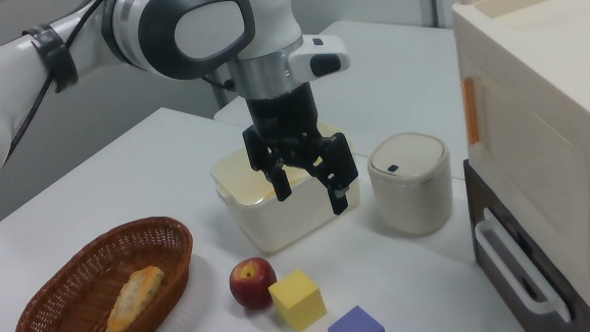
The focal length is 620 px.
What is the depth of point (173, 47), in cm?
56.0
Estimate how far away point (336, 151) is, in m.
0.681
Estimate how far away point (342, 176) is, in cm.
68.9
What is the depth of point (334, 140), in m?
0.682
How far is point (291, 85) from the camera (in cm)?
65.5
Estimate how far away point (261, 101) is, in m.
0.680
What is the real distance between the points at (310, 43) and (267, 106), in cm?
8.2
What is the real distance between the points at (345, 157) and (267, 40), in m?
0.159
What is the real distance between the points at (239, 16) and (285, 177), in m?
0.264
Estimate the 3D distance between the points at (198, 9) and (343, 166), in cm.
23.9
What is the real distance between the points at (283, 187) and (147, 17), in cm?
31.1
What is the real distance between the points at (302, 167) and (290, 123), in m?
0.064
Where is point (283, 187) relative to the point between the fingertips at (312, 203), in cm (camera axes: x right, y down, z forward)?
-3.8, -1.9, 2.0
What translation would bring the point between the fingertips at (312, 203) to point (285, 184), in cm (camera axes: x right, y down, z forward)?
-3.5, -2.2, 2.2
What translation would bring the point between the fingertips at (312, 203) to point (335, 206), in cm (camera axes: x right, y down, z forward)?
2.7, -0.1, -4.4
